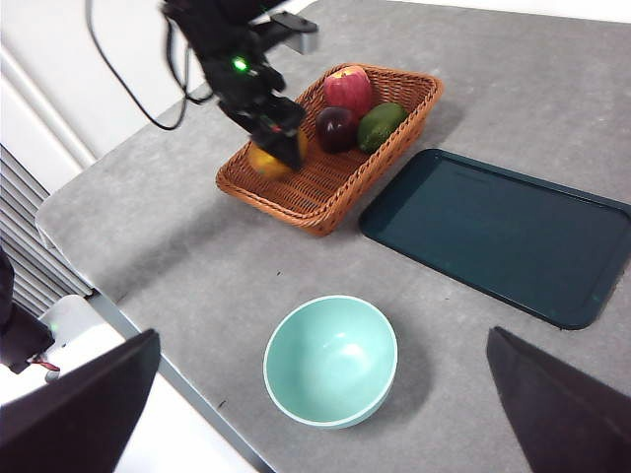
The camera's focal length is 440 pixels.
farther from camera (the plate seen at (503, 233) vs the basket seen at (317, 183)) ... basket
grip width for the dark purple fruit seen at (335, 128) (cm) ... 5.6
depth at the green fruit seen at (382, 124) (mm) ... 567
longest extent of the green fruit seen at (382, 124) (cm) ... 7.5
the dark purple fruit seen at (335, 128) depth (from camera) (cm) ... 58.9
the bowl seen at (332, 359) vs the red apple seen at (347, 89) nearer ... bowl
